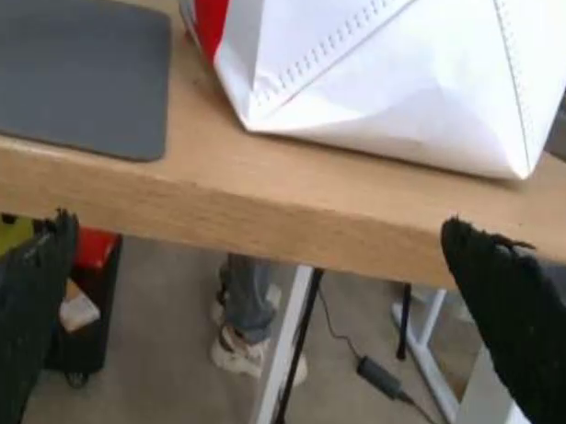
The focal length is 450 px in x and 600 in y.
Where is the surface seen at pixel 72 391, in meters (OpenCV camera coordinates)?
(-0.517, 0.330, 1.026)

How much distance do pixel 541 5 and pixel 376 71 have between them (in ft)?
0.319

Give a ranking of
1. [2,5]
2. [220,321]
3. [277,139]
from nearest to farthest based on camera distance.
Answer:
1. [277,139]
2. [2,5]
3. [220,321]

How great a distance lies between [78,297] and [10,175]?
3.490 feet

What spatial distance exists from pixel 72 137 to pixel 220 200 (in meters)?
0.065

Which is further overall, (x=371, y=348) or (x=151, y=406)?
(x=371, y=348)

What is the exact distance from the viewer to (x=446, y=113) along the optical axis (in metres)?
0.267

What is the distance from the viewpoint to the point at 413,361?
1.604 m

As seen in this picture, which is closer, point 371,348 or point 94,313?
point 94,313

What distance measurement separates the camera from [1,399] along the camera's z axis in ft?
0.252

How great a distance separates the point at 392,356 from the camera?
62.17 inches

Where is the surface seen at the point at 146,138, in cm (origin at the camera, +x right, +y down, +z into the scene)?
(-6.2, -2.5, 19.7)

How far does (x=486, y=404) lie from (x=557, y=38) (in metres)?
0.234

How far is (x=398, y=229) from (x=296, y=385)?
1.167 metres

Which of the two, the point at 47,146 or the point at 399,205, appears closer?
the point at 47,146

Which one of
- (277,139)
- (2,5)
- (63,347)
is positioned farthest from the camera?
(63,347)

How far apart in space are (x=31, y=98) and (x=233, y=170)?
0.100 meters

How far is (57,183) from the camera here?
0.166 m

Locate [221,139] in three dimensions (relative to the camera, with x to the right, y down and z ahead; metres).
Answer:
(-0.032, -0.028, 0.226)

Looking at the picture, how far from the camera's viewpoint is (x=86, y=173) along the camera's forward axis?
16.7 centimetres

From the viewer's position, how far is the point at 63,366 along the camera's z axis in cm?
104.7

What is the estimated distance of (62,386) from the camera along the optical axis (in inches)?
40.29

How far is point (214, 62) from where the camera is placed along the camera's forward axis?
10.22 inches
